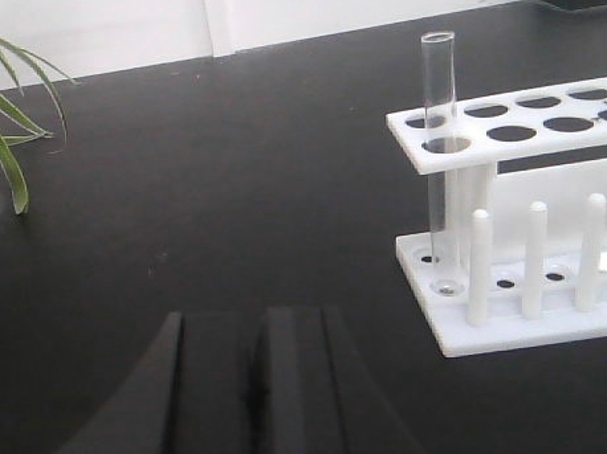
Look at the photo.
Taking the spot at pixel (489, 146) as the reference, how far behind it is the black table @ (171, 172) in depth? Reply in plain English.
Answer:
The black table @ (171, 172) is 0.234 metres farther back.
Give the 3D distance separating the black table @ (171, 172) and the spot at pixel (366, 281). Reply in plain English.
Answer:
Estimated: 0.236 metres.
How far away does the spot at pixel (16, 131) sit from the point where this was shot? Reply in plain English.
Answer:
Roughly 0.676 metres from the viewpoint.
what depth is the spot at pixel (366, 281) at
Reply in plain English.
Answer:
I'd say 0.400 metres.
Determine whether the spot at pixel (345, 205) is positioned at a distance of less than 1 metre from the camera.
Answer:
Yes
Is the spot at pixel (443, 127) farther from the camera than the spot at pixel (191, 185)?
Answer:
No
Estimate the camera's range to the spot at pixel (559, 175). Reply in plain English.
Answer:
It's roughly 0.338 metres from the lens.
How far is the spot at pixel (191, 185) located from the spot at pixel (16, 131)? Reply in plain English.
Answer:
About 0.265 metres, straight-line.
